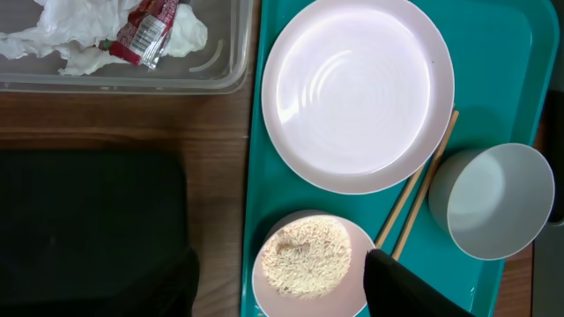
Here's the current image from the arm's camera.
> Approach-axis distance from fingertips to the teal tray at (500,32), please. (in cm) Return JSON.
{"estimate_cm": 24.9}
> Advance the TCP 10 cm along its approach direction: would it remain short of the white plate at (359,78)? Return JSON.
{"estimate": true}
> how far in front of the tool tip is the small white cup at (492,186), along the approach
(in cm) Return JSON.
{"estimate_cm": 20.7}
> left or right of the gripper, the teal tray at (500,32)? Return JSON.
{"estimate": "right"}
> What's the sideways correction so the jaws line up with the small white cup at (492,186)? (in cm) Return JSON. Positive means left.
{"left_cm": -23.9}
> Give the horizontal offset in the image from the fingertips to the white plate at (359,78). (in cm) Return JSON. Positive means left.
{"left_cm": -7.4}
